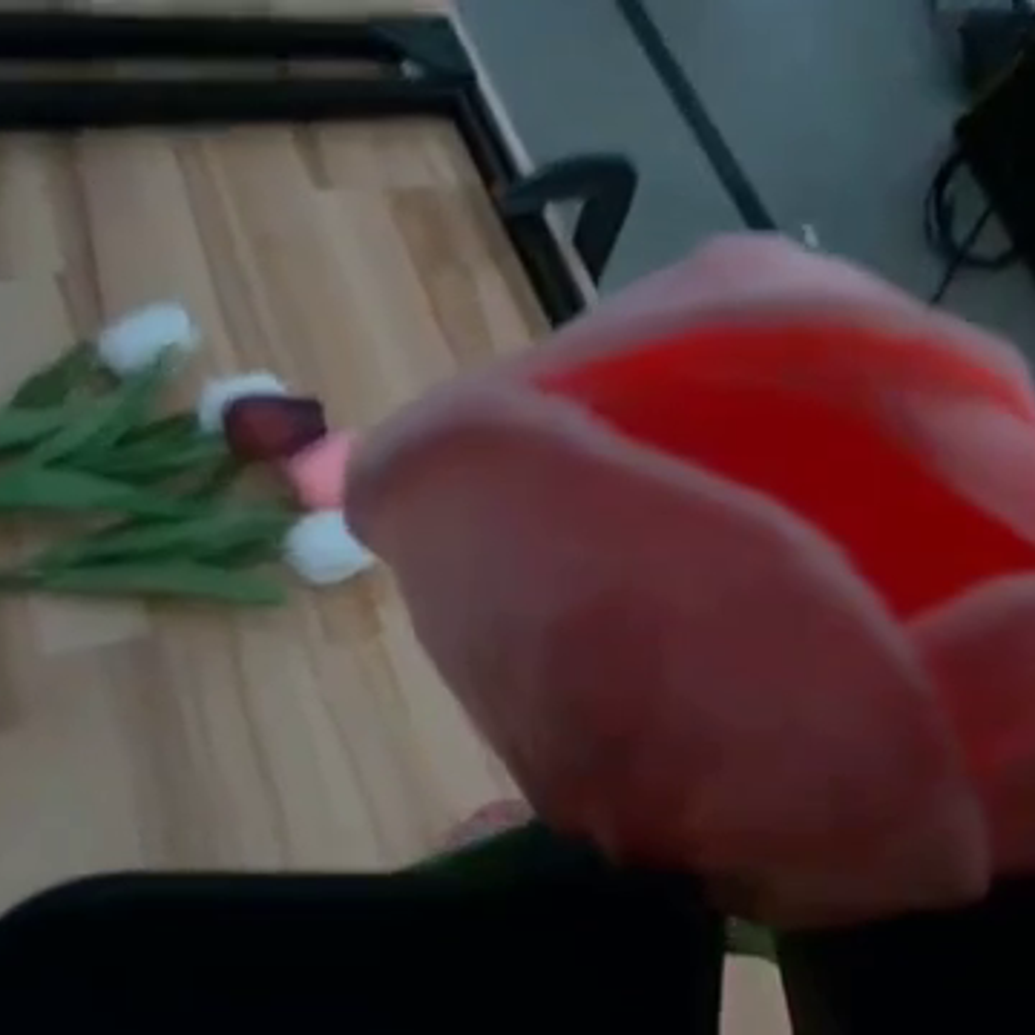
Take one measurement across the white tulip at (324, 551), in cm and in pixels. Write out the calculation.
True span: about 3.4 cm
Edge pixels: (300, 518), (344, 579)
Apparent span = sqrt((344 - 300)^2 + (579 - 518)^2) = 75 px
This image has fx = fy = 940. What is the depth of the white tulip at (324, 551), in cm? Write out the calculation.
Distance = focal length * true span / apparent span = 940 * 3.4 / 75 = 42.6 cm
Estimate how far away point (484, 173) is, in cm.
60.1
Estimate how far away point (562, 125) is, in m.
1.87
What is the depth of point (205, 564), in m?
0.42
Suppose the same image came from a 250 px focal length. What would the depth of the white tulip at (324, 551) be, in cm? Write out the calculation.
Distance = focal length * true span / apparent span = 250 * 3.4 / 75 = 11.3 cm
